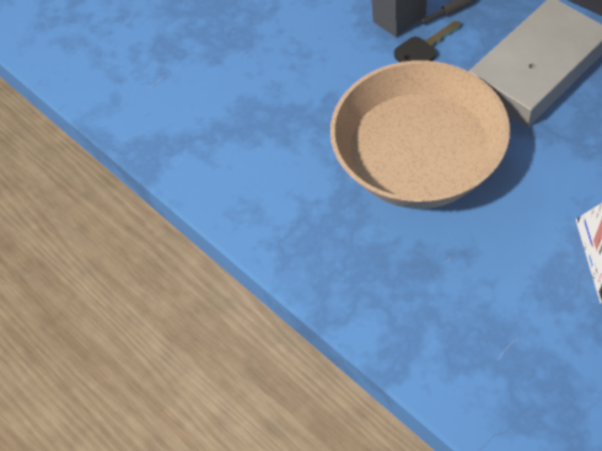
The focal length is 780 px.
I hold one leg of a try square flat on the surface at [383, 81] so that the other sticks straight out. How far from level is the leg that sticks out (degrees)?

24

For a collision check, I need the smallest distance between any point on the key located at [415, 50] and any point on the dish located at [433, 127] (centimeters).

2.1

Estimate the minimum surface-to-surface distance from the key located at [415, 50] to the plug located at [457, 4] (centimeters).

0.7

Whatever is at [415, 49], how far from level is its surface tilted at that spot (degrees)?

1

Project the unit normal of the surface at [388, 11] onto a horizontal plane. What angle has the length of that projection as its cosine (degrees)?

0

